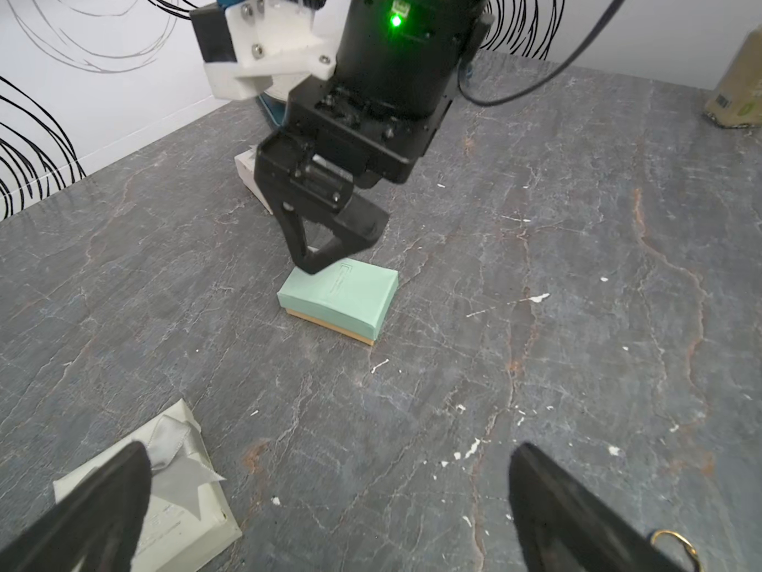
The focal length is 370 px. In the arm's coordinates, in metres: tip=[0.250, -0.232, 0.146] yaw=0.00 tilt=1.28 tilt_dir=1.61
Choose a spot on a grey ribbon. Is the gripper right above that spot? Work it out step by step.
Grey ribbon: pixel (172, 489)
Spot straight below the gripper: (364, 558)
Error right in the image ≈ -0.093 m
Error up in the image ≈ 0.021 m
Image right, in the arm's axes = (cos(yaw), sin(yaw)) = (cos(0.00), sin(0.00)) = (1.000, 0.000)
Image up, in the arm's axes = (-sin(yaw), cos(yaw)) = (0.000, 1.000)
Move = error right × image right + error up × image up = -0.093 × (1.000, 0.000) + 0.021 × (0.000, 1.000) = (-0.093, 0.021) m
Target = tip + move = (0.250, -0.232) + (-0.093, 0.021) = (0.157, -0.211) m
Length of the move = √((-0.093)² + 0.021²) = 0.095 m
Lined up (within 0.02 m)? 0.095 ≥ 0.02, so no
